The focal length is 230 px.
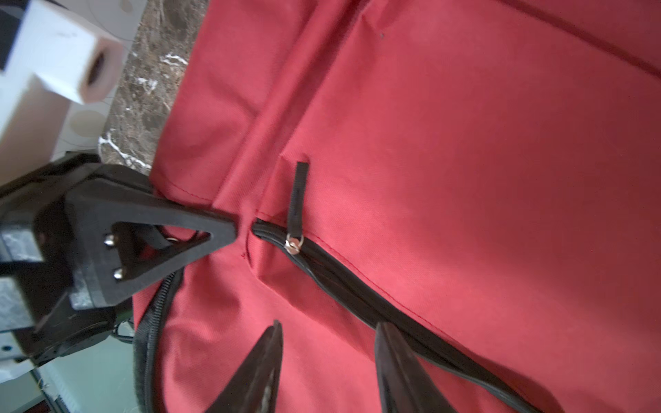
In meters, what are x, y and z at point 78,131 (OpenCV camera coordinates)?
(-0.497, -0.136, 0.458)

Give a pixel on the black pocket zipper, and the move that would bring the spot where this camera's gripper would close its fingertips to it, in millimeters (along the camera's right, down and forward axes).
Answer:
(357, 296), offset (17, 2, 48)

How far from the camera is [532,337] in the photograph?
0.12 m

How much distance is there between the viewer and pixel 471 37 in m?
0.11

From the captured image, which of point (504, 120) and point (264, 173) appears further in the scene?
point (264, 173)

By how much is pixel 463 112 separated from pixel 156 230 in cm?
19.2

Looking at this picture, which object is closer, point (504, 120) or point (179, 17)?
point (504, 120)

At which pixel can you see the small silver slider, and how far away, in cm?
[293,246], 14.1 cm

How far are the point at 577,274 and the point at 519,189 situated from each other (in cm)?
4.7

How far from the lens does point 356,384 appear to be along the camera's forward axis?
162mm

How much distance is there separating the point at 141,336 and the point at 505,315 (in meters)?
0.24

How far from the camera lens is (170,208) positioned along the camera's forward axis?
0.14 metres

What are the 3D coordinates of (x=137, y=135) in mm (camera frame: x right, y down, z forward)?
(-328, -113, 397)

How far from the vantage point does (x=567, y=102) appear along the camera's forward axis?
0.347 ft

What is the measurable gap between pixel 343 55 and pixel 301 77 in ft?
0.08

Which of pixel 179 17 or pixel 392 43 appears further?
pixel 179 17

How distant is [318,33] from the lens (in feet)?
0.41

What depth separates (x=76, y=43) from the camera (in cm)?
9.9

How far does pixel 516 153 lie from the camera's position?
0.12m
